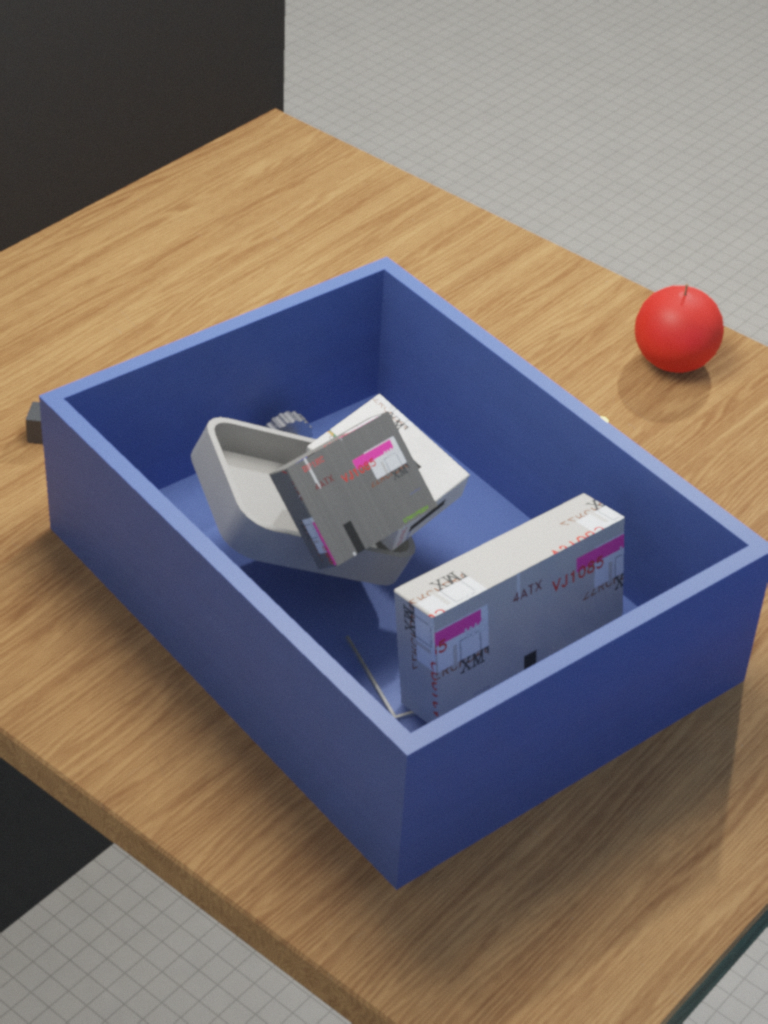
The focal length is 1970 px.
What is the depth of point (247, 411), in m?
1.458
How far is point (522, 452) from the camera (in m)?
1.414
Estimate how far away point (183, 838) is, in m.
1.204
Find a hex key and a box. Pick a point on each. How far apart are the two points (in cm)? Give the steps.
Hex key: pixel (375, 683), depth ≈ 130.2 cm
Box: pixel (353, 490), depth ≈ 126.2 cm
Gap in the image plane ≈ 12.8 cm
Depth gap = 130.2 - 126.2 = 4.0 cm
Distance = √(gap in the image plane² + depth gap²) = √(12.8² + 4.0²) = 13.4 cm
